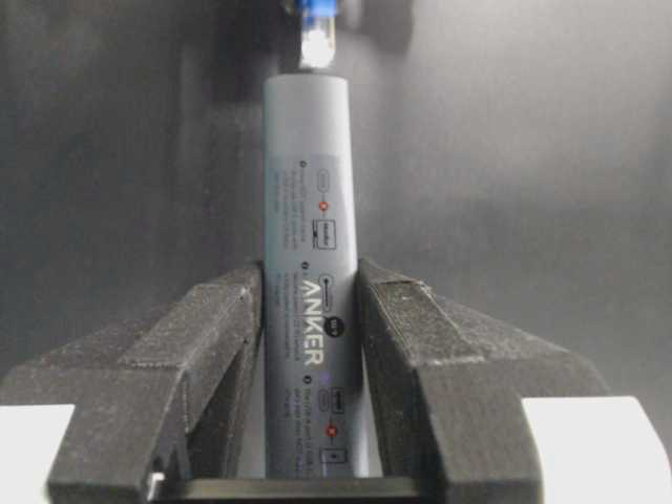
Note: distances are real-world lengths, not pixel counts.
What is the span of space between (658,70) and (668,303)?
0.09 metres

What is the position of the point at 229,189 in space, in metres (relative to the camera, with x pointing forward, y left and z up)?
(0.226, 0.032, 0.020)

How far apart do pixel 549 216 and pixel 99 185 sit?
0.16 m

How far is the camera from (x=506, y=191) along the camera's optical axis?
25.1 cm

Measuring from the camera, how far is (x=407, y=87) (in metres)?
0.25

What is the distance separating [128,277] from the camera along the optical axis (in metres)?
0.22

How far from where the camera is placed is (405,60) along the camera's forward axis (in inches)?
9.61

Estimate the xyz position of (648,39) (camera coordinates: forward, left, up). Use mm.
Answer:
(252, -124, 79)

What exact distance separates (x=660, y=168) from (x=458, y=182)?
0.08 metres

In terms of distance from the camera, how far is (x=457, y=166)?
0.817 feet

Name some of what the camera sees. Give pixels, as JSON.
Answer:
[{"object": "hub", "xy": [306, 179]}]

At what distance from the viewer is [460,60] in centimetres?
24.7

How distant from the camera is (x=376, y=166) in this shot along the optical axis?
0.24 metres

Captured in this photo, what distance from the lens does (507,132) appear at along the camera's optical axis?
0.827 ft
